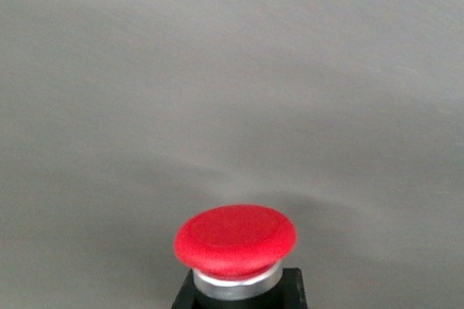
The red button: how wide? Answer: The red button: about 0.038 metres.
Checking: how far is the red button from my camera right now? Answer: About 0.124 metres from the camera.
